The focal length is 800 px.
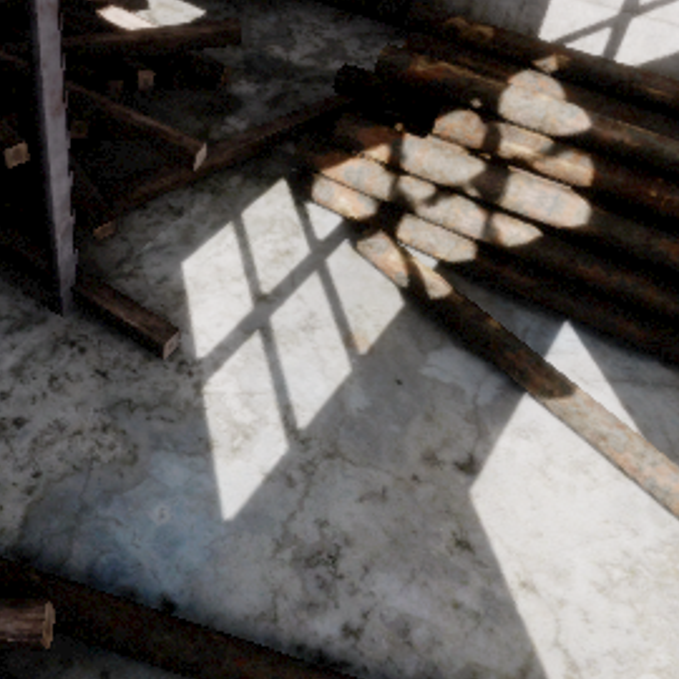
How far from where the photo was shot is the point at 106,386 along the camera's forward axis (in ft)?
22.8

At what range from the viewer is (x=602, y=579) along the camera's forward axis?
666cm

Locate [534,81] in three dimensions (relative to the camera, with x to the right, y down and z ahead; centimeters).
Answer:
(184, -257, 823)

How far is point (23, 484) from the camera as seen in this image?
20.1 ft

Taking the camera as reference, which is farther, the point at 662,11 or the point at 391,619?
the point at 662,11

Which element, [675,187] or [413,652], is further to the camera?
[675,187]

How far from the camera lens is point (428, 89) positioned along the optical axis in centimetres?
823

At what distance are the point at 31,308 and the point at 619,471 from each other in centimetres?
534

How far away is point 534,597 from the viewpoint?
6444mm

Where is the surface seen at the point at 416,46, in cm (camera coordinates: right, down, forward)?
(75, -309, 847)

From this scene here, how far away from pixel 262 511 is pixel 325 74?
23.5ft

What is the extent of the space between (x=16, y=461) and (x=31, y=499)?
1.24 feet

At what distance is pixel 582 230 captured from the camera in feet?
26.4

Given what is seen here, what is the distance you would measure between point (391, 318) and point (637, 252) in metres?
2.25

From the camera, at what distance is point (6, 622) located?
485 centimetres

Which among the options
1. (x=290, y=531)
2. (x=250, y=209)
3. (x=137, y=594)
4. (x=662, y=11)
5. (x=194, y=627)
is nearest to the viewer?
(x=194, y=627)

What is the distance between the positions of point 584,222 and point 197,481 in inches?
169

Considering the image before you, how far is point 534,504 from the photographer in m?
7.00

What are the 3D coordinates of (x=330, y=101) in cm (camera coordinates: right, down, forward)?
(-16, -313, 1045)

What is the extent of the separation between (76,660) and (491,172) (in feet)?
18.6

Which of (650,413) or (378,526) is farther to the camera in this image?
(650,413)

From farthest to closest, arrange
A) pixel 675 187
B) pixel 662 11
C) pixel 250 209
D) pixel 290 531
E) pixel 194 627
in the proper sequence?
pixel 662 11, pixel 250 209, pixel 675 187, pixel 290 531, pixel 194 627

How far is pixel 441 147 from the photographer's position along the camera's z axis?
8.32m
